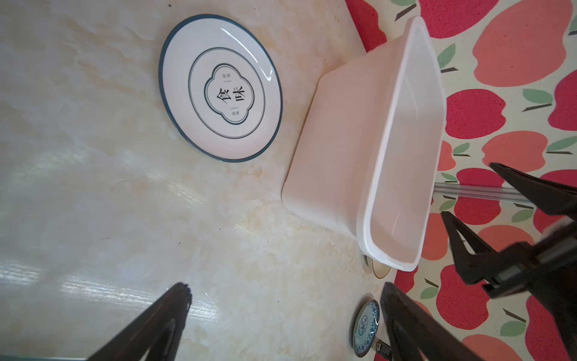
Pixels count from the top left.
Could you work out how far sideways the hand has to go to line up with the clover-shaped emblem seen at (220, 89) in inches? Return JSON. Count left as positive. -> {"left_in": 3.5}
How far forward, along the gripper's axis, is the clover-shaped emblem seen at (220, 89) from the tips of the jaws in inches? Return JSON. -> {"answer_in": 9.9}
